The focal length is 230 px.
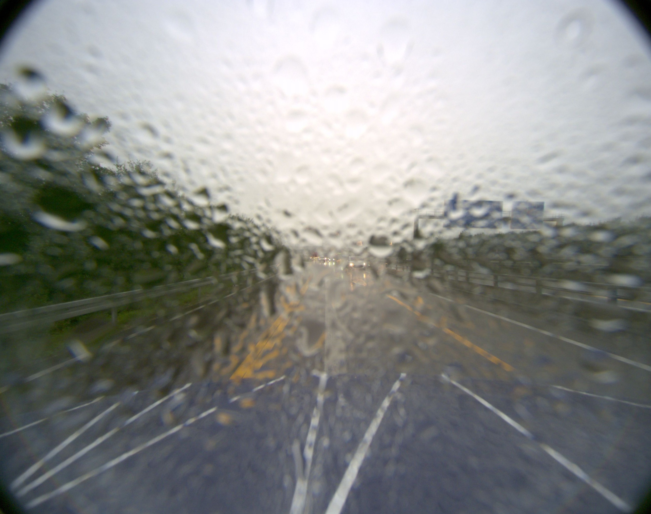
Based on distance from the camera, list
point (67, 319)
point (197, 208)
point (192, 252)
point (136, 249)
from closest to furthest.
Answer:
point (67, 319) → point (136, 249) → point (192, 252) → point (197, 208)

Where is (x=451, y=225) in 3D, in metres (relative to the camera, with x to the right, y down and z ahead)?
(19.09, -5.19, 34.97)

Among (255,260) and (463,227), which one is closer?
(255,260)

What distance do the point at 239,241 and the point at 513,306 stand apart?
24011 mm

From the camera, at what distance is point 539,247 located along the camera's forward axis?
136 feet

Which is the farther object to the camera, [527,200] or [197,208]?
[527,200]

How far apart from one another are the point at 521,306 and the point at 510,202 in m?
38.9

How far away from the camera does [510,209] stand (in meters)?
35.8

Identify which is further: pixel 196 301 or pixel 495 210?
pixel 495 210

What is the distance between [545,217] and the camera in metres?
35.1

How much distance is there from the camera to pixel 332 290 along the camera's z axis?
11.8 meters

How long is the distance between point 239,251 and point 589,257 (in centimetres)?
4782

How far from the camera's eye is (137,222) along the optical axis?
10532mm

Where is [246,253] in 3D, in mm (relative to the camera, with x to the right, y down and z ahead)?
(-9213, -727, 26157)

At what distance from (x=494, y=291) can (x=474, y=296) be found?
91 cm

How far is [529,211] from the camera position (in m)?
35.1

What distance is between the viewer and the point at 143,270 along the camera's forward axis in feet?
37.9

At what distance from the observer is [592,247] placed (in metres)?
32.3

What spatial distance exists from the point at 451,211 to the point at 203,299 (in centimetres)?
3598

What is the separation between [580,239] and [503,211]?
11.8 metres

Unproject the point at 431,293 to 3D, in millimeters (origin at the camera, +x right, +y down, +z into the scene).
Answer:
(5399, 1750, 11750)

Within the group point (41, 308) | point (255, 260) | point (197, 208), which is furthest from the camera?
point (255, 260)

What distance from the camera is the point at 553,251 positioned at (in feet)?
124
